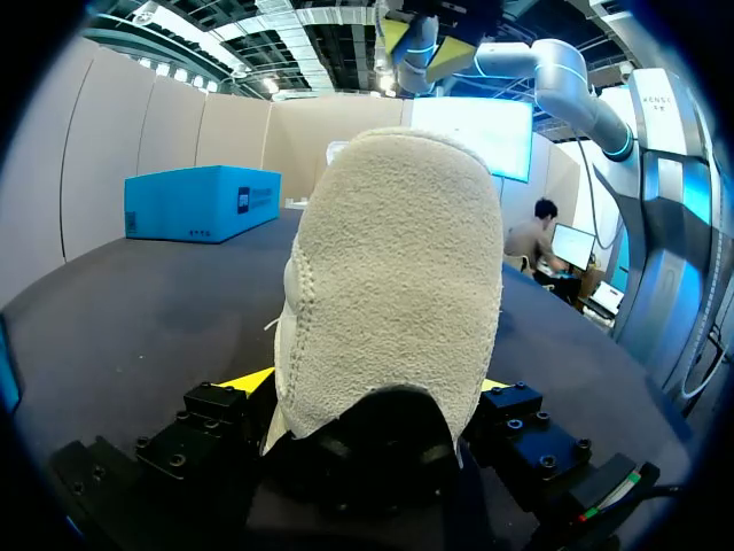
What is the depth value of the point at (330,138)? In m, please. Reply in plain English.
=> The depth of the point at (330,138) is 2.13 m.
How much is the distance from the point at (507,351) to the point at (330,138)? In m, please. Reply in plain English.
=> A straight line from the point at (507,351) to the point at (330,138) would be 2.50 m long.
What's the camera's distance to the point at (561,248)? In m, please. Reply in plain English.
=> The camera is separated from the point at (561,248) by 1.90 m.
